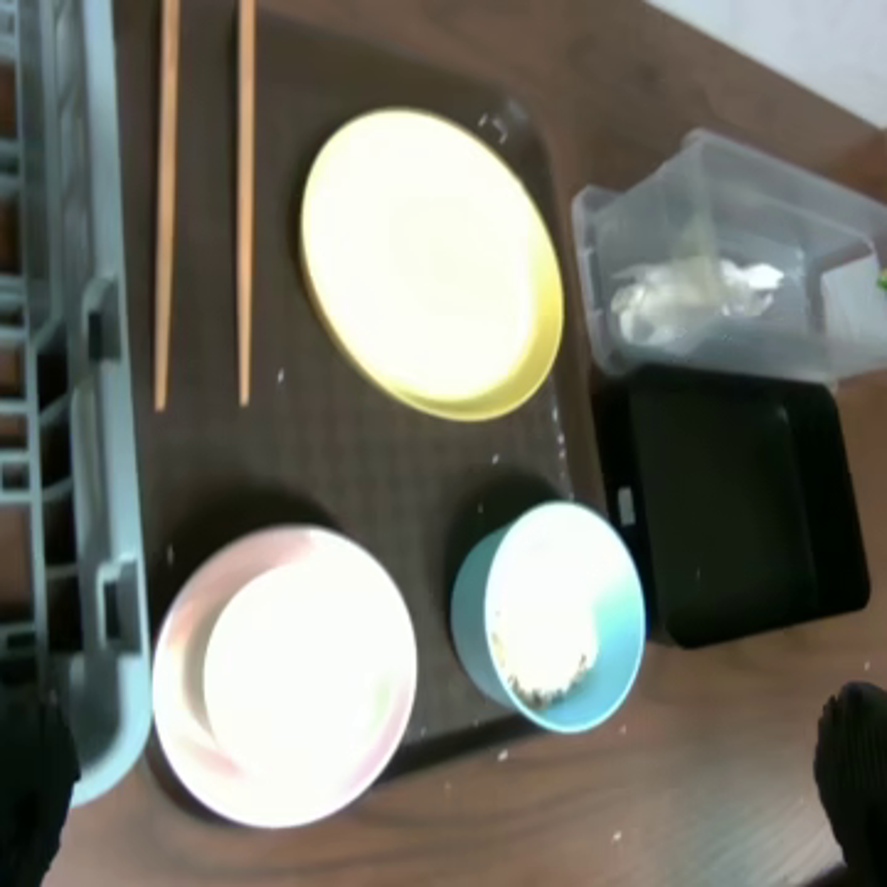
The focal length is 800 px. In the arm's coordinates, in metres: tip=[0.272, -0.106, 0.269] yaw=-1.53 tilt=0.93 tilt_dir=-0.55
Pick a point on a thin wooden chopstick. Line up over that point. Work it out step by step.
Thin wooden chopstick: pixel (168, 85)
Going straight down, the gripper lands at: (4, 683)
Offset right in the picture: about 0.029 m
Offset up in the picture: about 0.278 m
Picture right, in the arm's axes = (cos(yaw), sin(yaw)) = (cos(-1.53), sin(-1.53)) = (0.041, -0.999)
Picture up, in the arm's axes = (-sin(yaw), cos(yaw)) = (0.999, 0.041)
Move = offset right * picture right + offset up * picture up = 0.029 * (0.041, -0.999) + 0.278 * (0.999, 0.041) = (0.279, -0.018) m
Goal = tip + move = (0.272, -0.106) + (0.279, -0.018) = (0.551, -0.124) m
Distance to move = sqrt(0.279^2 + (-0.018)^2) = 0.280 m
Lined up to begin with (within 0.02 m)? 0.280 >= 0.02, so no
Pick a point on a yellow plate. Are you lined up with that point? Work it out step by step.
Yellow plate: pixel (432, 267)
Going straight down, the gripper lands at: (4, 683)
Offset right in the picture: about 0.195 m
Offset up in the picture: about 0.237 m
Picture right, in the arm's axes = (cos(yaw), sin(yaw)) = (cos(-1.53), sin(-1.53)) = (0.041, -0.999)
Picture up, in the arm's axes = (-sin(yaw), cos(yaw)) = (0.999, 0.041)
Move = offset right * picture right + offset up * picture up = 0.195 * (0.041, -0.999) + 0.237 * (0.999, 0.041) = (0.245, -0.185) m
Goal = tip + move = (0.272, -0.106) + (0.245, -0.185) = (0.517, -0.291) m
Distance to move = sqrt(0.245^2 + (-0.185)^2) = 0.307 m
Lined up (within 0.02 m)? 0.307 >= 0.02, so no
